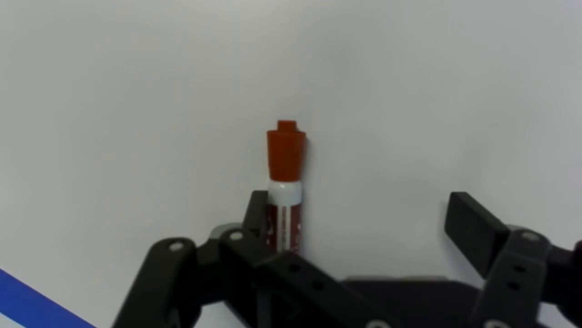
> Range to the point at <308, 166>? Tell me briefly.
I'd estimate 17.3 cm.
> What is the depth value of the point at <156, 187>? Tell me briefly.
Looks like 17.6 cm.
> When you look at this picture and think about how far things are from the camera, which would you say is nearer, the point at <85, 225> or the point at <538, 290>? Tell me briefly.
The point at <538, 290> is in front.
> Based on this photo, what's the distance between the point at <538, 290> and the point at <85, 225>? Tell me briefly.
That's roughly 19.9 cm.
> What distance is the point at <23, 272> from the camera at? Tell me briefly.
It's roughly 18.6 cm from the lens.
> Does the point at <268, 99> fall at a range of less than 32 cm from the camera? Answer yes or no.
yes
> Guess how far the point at <384, 275> is from the lens. Tell me briefly.
Approximately 18.4 cm.
